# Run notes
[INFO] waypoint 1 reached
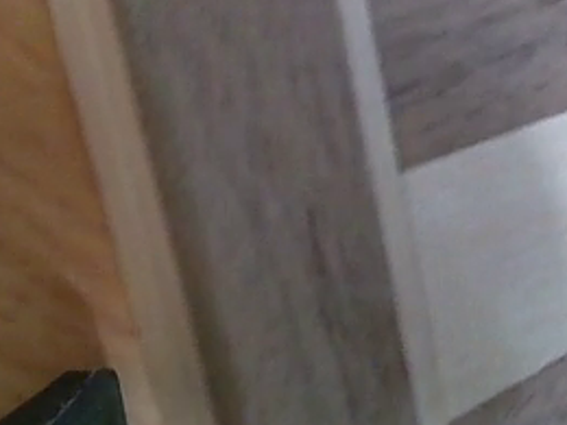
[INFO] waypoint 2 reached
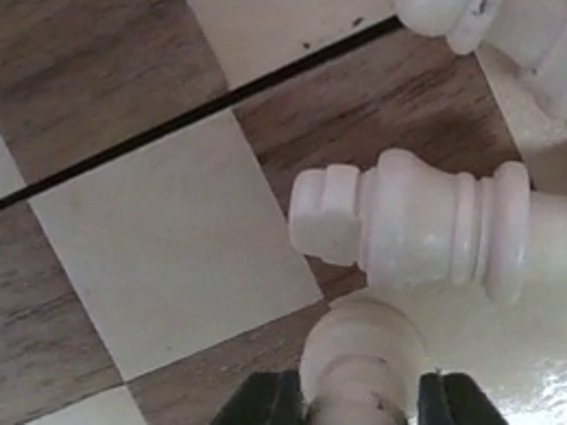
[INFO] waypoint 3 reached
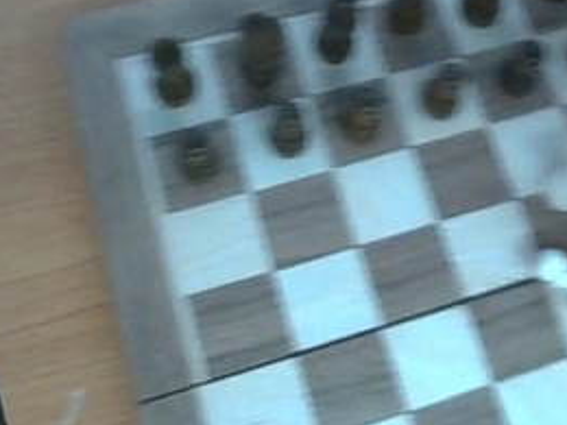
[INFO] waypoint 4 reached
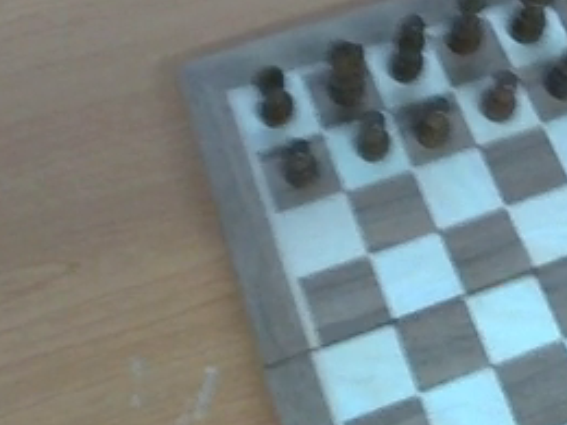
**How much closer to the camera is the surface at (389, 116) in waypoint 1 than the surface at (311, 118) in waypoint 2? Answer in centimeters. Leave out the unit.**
2.0

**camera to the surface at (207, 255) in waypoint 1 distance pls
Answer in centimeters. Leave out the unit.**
8.2

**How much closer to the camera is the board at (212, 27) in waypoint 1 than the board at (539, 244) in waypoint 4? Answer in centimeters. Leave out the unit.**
27.0

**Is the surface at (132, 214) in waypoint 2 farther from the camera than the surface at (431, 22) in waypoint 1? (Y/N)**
Y

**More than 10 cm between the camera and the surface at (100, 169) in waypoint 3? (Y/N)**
Y

